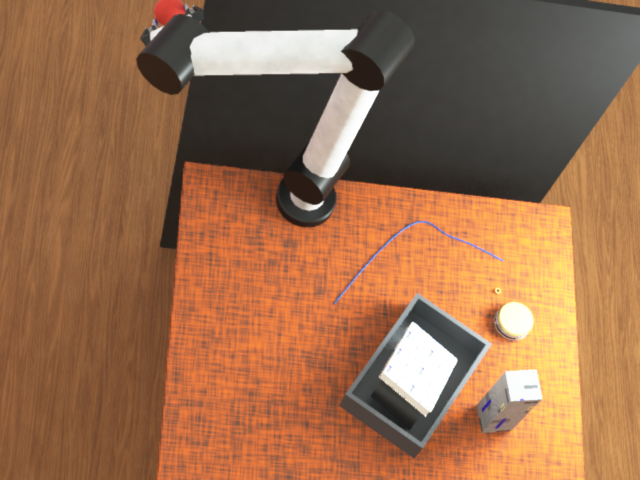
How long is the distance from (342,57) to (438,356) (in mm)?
778

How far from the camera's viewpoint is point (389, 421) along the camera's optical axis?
116.28 inches

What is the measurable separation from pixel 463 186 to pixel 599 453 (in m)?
0.92

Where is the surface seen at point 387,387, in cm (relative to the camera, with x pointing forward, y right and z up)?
(298.6, 14.5, -31.7)

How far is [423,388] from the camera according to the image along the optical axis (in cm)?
296.8

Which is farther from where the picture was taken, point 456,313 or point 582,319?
point 582,319

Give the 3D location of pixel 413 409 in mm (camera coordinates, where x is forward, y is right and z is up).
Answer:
(2968, 200, -363)

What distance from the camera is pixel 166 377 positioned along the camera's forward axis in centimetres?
298.6

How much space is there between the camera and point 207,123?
10.923ft

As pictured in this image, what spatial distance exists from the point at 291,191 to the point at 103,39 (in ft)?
4.43

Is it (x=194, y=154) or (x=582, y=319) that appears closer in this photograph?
(x=194, y=154)

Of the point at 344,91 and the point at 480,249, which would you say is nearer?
the point at 344,91

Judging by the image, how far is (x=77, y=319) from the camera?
3811 millimetres

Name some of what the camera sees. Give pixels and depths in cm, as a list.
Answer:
- box [509, 401]: 288.1 cm
- can [513, 321]: 315.7 cm

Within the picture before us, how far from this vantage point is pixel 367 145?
3.40m

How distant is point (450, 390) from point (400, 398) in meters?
0.16

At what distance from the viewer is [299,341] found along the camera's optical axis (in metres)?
3.08

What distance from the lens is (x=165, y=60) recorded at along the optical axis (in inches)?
101.98
